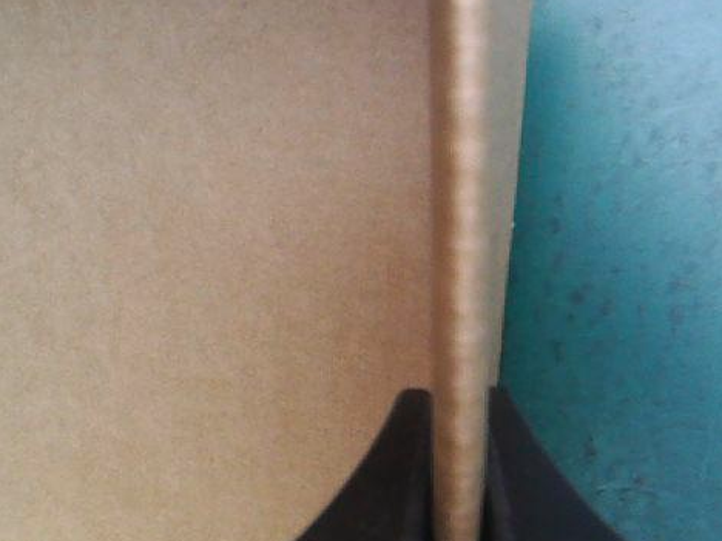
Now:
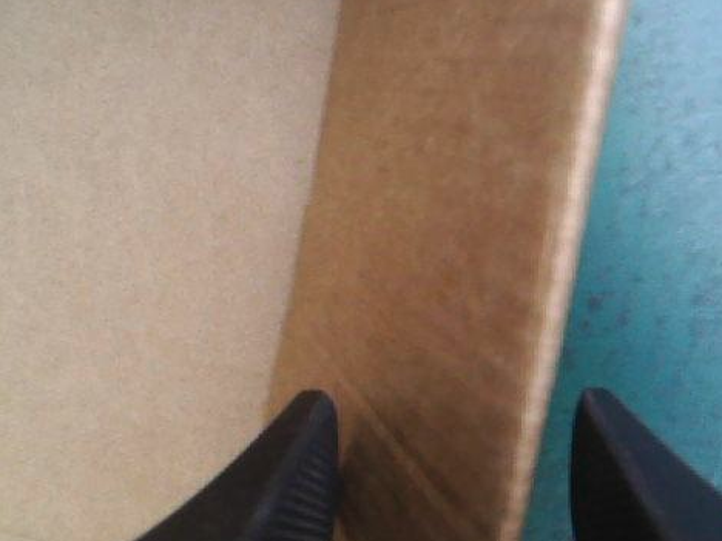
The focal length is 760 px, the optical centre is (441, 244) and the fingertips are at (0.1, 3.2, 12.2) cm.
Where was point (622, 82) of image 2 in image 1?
[588, 86]
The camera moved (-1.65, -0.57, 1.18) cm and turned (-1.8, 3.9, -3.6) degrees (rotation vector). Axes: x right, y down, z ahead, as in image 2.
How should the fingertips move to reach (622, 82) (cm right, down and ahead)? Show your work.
Same point in image 1: (588, 86)
Lens distortion: small
Without the rotation = (588, 86) rotated by (1.8, -3.9, 3.6) degrees = (546, 71)
Shift in x = 546 - 622 = -76 px
Pixels from centre = 546 - 441 = 105 px
Depth = (focal length * move right - pixels from centre * move ahead) / shift = (760 * (-1.65) - 105 * 1.18) / (-76) = (-1254 - 123.9) / (-76) = -1377.9 / (-76) = 18.1 cm
Right of the camera = (x - centre x) * depth / focal length = (622 - 441) * 18.1 / 760 = 4.3 cm
Down from the camera = (y - centre y) * depth / focal length = (82 - 244) * 18.1 / 760 = -3.9 cm
Offset = (right, down, depth) - fingertips = (4.3, -3.9, 18.1) - (0.1, 3.2, 12.2) = (4.2, -7.1, 5.9) cm
Between the fingers? no
